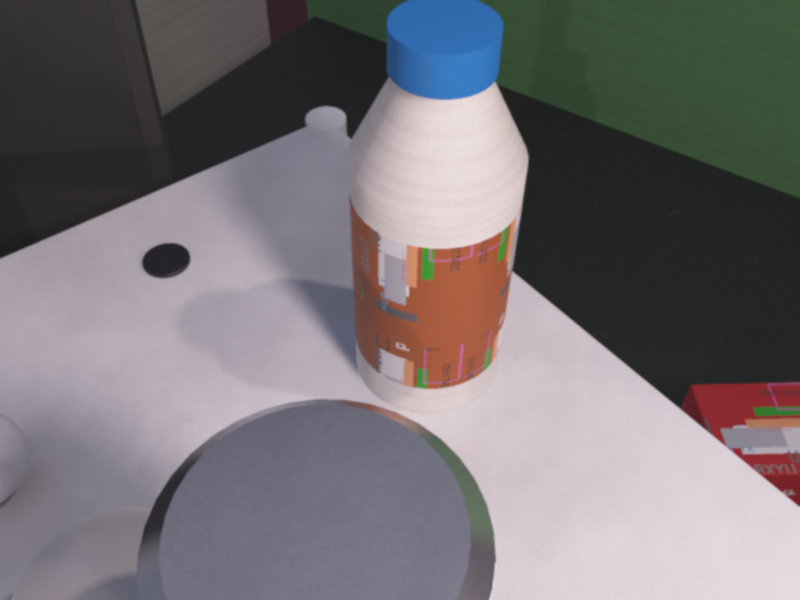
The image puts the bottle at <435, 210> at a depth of 9.1 inches.
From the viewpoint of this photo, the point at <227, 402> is 12.0 inches away.
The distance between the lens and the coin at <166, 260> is 13.8 inches.
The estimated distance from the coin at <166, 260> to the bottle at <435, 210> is 6.2 inches.
